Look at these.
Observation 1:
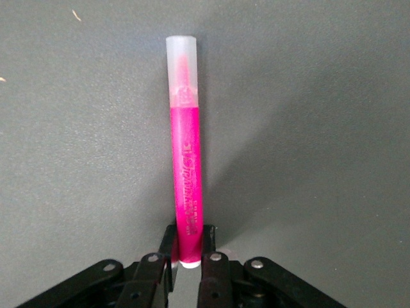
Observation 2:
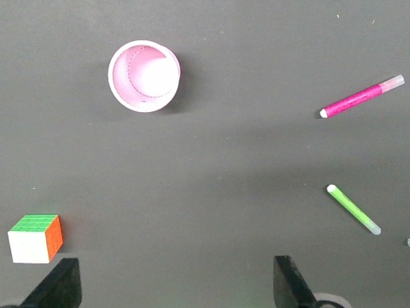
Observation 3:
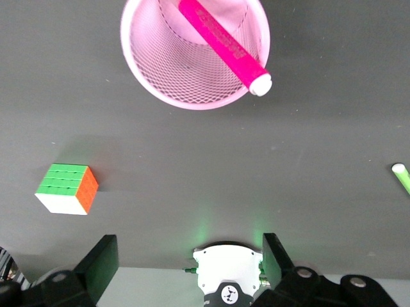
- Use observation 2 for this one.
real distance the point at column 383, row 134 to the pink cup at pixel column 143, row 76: 16in
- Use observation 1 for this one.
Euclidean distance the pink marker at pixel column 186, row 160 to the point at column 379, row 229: 6in
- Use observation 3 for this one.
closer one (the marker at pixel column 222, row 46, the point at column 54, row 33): the marker at pixel column 222, row 46
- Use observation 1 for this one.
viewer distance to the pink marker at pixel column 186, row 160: 5in
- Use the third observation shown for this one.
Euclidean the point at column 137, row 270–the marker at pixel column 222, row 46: 33in
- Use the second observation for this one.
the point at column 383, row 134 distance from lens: 22in
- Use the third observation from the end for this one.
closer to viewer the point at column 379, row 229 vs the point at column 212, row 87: the point at column 212, row 87
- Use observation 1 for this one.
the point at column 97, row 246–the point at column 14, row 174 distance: 3in
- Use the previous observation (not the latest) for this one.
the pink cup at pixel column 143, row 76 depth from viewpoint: 20in
